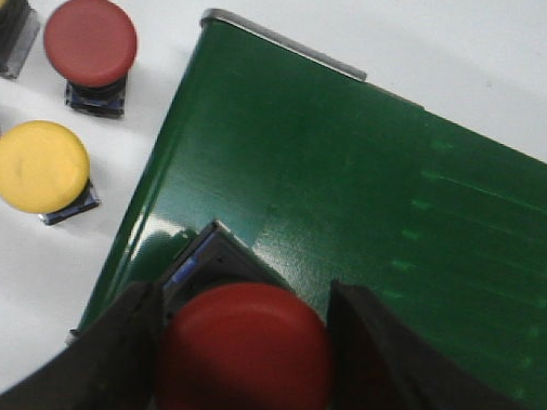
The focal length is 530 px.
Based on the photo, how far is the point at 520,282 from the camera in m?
0.264

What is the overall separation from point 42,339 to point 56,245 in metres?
0.049

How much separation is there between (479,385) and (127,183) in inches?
9.45

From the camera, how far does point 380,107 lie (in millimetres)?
254

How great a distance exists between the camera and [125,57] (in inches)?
8.79

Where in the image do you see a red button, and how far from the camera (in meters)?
[244, 378], 0.109 meters

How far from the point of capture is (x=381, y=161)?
25.2 centimetres

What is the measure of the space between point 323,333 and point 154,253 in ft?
0.408

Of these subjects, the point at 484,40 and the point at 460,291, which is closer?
the point at 460,291

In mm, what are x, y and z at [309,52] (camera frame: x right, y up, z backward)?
(16, 71, -247)

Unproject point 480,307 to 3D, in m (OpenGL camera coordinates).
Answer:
(0.097, -0.048, -0.258)

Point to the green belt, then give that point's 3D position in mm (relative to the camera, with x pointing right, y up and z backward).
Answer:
(365, 211), at (43, -3, -249)

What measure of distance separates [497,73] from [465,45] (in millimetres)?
28

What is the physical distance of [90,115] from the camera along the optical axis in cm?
28.9

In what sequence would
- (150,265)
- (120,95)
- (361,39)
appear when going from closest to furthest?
(150,265) → (120,95) → (361,39)

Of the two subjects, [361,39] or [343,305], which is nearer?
[343,305]

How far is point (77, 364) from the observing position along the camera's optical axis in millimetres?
81

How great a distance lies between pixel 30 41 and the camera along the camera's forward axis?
28.1 cm

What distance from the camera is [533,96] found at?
35.7cm
